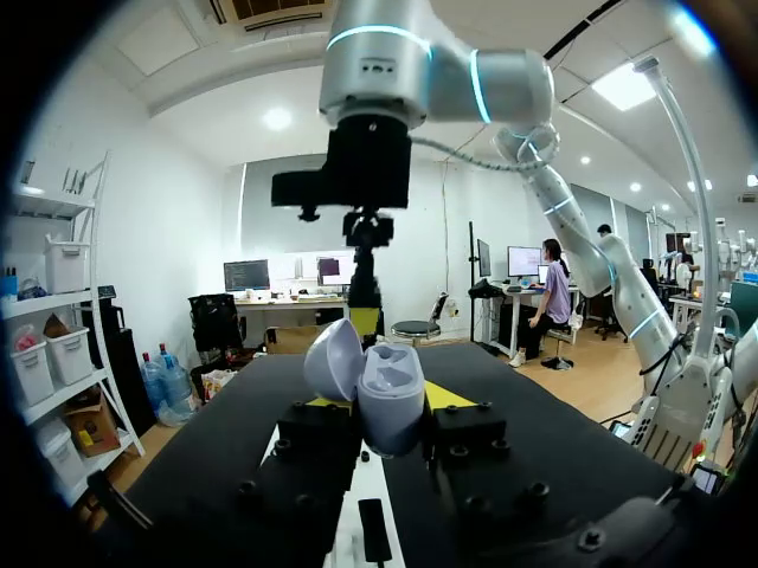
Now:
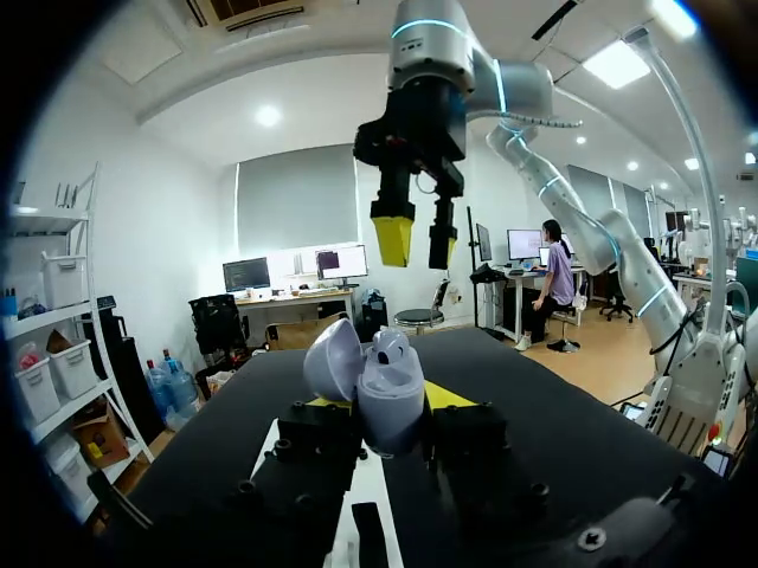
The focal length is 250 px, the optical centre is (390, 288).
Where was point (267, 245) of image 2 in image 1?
[269, 247]
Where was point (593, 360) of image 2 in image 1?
[586, 378]
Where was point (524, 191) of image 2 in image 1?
[527, 207]
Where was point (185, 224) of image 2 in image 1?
[189, 220]
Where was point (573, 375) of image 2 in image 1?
[565, 393]
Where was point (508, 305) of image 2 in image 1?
[505, 321]
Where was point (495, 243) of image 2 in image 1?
[495, 259]
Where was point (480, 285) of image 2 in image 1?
[477, 300]
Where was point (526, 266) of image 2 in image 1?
[524, 284]
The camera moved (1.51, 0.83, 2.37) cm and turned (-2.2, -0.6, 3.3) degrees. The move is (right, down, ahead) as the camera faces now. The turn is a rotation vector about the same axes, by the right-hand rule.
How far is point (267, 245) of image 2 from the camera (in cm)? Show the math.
In image 1: (269, 247)
Lens distortion: too large to triangulate
Depth ≈ 270.2 cm
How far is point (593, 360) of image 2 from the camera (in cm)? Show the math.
In image 1: (586, 378)
Lens distortion: too large to triangulate
Depth ≈ 154.0 cm
